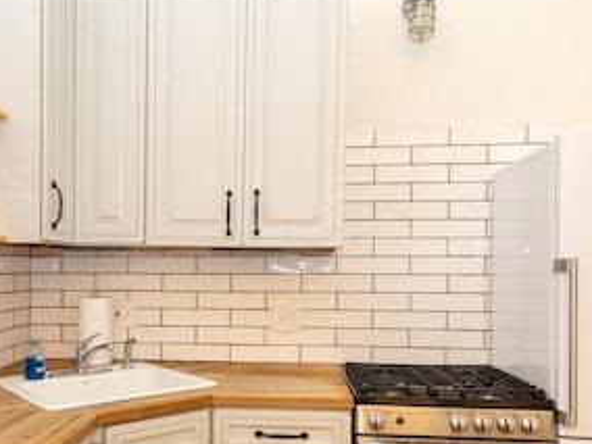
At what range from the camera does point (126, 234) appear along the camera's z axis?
2620 mm

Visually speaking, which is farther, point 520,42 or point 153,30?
point 520,42

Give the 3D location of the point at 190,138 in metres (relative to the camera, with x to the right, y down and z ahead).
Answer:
(-0.41, -0.32, 2.69)

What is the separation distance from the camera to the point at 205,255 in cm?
304

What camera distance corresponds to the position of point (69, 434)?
1.70 meters

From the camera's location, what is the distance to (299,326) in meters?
3.05

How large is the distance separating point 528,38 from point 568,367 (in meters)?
1.50

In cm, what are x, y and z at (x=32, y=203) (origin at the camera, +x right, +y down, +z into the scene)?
(-92, -7, 232)

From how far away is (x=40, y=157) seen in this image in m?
2.33

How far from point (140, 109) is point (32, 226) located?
25.4 inches

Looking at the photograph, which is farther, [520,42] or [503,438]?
[520,42]

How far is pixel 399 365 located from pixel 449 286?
1.31 feet

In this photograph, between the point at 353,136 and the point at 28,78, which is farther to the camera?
the point at 353,136

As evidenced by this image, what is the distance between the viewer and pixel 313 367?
9.76 ft

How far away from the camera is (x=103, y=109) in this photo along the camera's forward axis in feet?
8.72

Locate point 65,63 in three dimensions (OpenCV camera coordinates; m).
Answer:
(-0.85, -0.59, 2.52)

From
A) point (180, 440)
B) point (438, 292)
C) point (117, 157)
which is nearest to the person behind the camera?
point (180, 440)

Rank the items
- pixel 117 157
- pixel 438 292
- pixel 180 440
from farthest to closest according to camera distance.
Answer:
1. pixel 438 292
2. pixel 117 157
3. pixel 180 440

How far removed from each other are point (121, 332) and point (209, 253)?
521mm

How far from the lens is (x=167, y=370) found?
272cm

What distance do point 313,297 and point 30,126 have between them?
1.40 meters

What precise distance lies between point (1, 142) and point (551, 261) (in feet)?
6.16

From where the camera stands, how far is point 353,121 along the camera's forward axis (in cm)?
314
